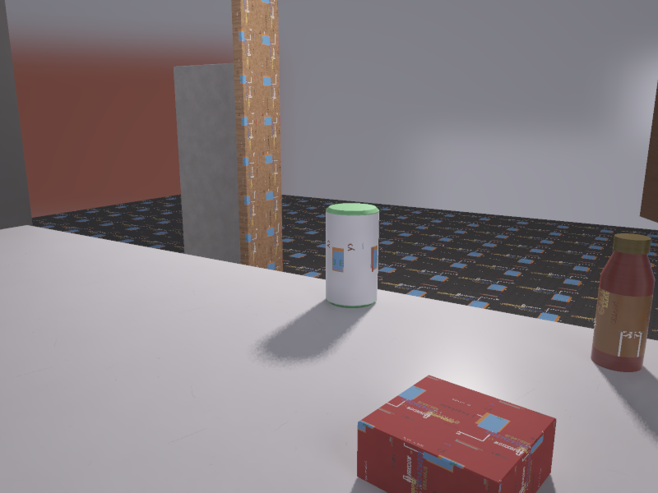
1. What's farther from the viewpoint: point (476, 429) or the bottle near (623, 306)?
the bottle near (623, 306)
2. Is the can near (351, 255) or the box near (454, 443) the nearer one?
the box
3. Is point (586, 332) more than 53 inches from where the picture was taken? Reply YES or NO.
NO
